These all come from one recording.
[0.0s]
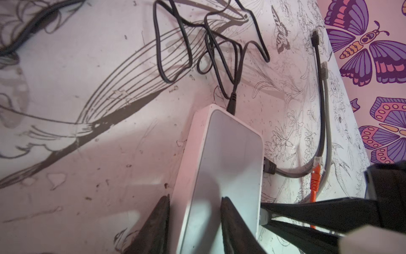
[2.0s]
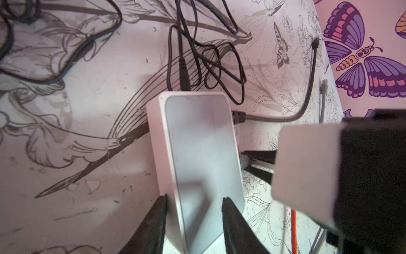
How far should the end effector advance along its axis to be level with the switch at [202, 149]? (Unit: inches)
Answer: ~0.9 inches
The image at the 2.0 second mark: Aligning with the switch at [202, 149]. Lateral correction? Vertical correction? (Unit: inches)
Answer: 0.2 inches right and 1.1 inches up
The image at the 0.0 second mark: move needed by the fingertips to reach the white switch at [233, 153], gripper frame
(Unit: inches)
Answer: 1.2 inches right, 0.8 inches up and 1.0 inches forward
